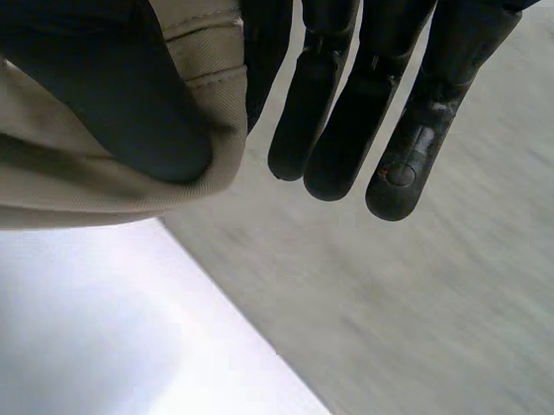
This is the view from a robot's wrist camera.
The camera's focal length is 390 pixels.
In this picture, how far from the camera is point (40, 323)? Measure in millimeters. Around 263 mm
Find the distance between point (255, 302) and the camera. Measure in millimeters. Around 565 mm
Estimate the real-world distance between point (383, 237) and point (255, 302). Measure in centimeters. Around 20.4 cm
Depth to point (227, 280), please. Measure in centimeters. Around 56.6 cm
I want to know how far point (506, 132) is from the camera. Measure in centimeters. Around 51.9 cm
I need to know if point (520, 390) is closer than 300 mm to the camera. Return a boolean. False
